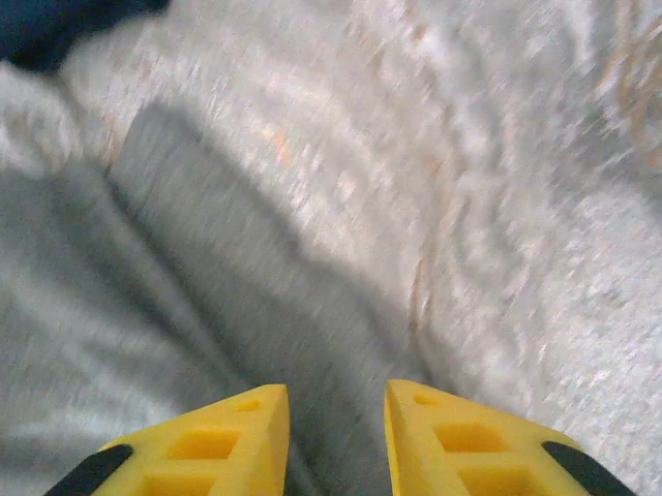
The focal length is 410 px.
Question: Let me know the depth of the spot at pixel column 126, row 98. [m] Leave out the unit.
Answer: 0.176

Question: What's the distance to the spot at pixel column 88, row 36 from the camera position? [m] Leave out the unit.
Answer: 0.176

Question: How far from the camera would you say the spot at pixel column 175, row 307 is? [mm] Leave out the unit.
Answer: 180

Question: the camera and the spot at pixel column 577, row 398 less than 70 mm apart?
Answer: no

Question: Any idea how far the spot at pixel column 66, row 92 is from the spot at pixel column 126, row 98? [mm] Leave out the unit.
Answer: 30

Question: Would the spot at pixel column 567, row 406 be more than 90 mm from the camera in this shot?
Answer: yes

